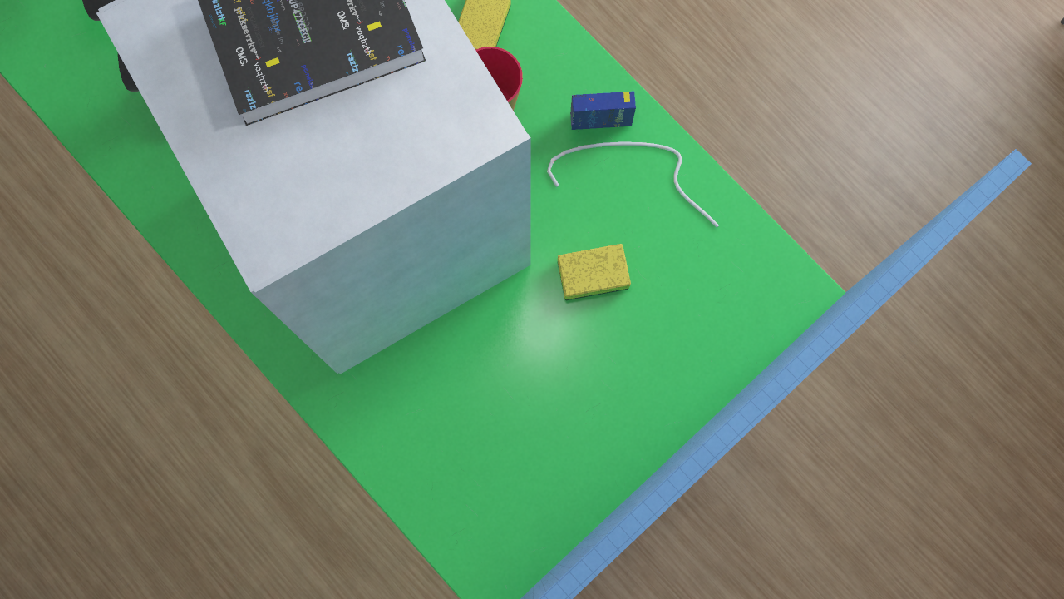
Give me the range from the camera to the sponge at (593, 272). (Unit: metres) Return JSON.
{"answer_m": 1.70}

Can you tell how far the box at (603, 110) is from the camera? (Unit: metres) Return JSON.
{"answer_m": 1.70}

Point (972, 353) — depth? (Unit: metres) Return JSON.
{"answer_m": 2.55}

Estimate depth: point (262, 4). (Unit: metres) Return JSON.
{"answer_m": 1.20}

